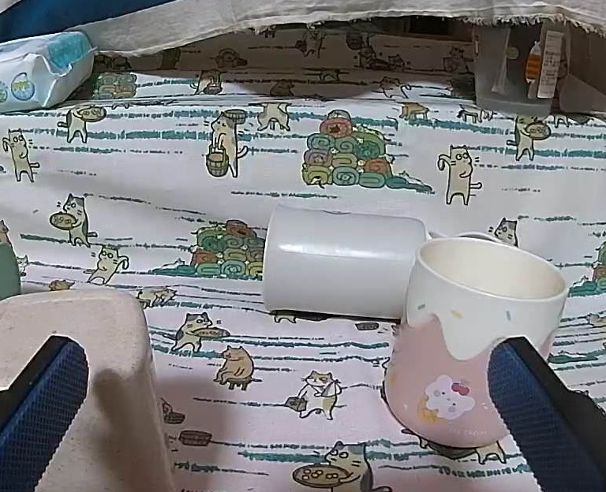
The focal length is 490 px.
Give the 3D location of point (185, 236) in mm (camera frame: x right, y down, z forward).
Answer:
(-105, -7, 426)

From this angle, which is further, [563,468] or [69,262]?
[69,262]

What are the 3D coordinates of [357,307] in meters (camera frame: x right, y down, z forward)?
(0.039, 0.045, 0.346)

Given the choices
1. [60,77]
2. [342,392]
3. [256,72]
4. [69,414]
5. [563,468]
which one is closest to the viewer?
[563,468]

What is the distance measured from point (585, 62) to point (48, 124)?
551mm

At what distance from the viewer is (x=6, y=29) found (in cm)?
43.7

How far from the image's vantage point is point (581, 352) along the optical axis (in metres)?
0.31

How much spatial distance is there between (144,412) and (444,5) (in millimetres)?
390

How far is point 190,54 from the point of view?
50.9cm

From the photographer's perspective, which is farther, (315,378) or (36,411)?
(315,378)

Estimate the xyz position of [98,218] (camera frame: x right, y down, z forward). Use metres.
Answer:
(-0.187, -0.023, 0.415)

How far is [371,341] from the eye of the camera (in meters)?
0.34

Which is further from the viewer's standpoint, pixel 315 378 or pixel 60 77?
pixel 60 77

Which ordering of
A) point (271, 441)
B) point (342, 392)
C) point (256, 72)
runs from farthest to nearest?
point (256, 72) > point (342, 392) > point (271, 441)

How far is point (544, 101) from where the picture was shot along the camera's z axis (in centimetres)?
37.5

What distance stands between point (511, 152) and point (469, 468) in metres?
0.28

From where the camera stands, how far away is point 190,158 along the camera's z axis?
1.277ft

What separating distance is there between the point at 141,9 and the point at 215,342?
31.3 centimetres

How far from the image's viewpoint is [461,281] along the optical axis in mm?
266

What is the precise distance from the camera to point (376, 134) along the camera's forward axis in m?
0.39

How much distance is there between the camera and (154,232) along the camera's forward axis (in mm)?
423

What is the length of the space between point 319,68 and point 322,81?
51 mm

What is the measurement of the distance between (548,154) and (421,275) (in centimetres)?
25.8
